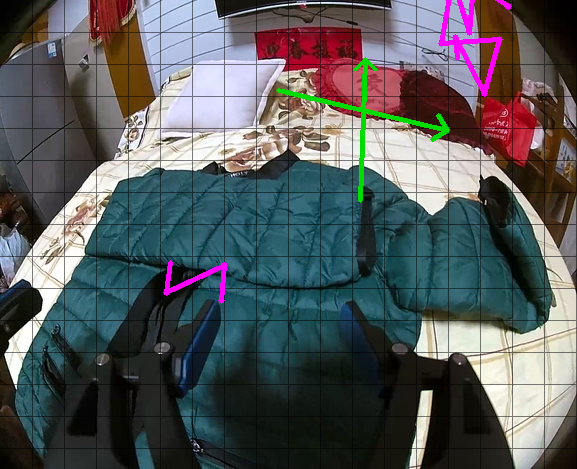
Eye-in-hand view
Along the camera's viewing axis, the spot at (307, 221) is 0.216m out.
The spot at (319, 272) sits 0.177m from the camera.
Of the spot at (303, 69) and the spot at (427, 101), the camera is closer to the spot at (427, 101).
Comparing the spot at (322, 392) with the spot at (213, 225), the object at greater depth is the spot at (213, 225).
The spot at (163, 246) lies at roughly 0.205m from the camera.
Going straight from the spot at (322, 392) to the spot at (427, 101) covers 1.051m.
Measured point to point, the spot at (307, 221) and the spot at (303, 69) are 0.945m apart.
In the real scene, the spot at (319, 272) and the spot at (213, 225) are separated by 0.115m, point to point.
